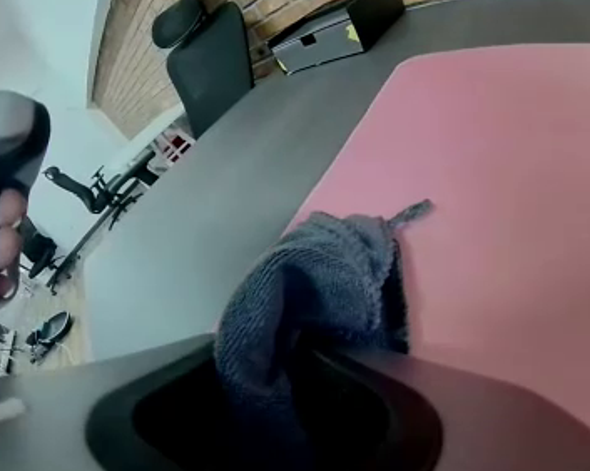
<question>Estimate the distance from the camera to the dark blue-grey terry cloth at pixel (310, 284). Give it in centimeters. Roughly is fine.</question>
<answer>That's 10 cm.</answer>
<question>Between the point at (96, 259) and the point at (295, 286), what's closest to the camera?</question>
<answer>The point at (295, 286) is nearer the lens.</answer>
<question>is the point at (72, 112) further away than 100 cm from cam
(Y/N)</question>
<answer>Y</answer>
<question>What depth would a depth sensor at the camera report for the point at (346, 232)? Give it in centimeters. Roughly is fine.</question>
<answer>About 11 cm from the camera.</answer>
